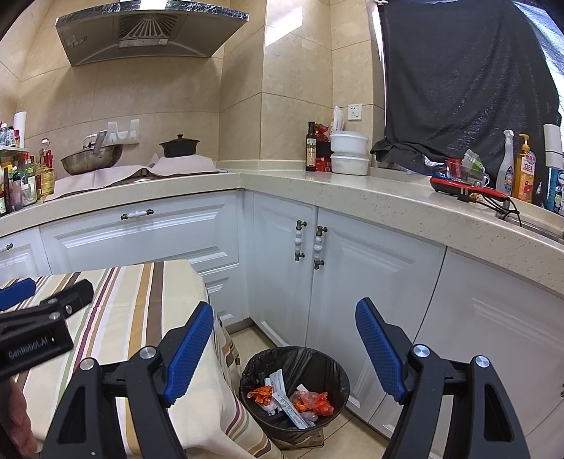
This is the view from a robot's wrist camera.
farther from camera: the spot at (133, 80) or the trash bin at (334, 363)?
The spot at (133, 80)
the spot at (172, 193) further than 99 centimetres from cam
No
Depth to the spot at (303, 328), please. (in centimetres)
74.3 centimetres
Under 190 centimetres from the camera, the spot at (282, 315)?
Yes
Could you estimate how far the spot at (115, 176) is from the camera in centimetres?
65.4 centimetres
How far away from the viewer does the spot at (224, 104) sit in centimetres?
121.3 centimetres
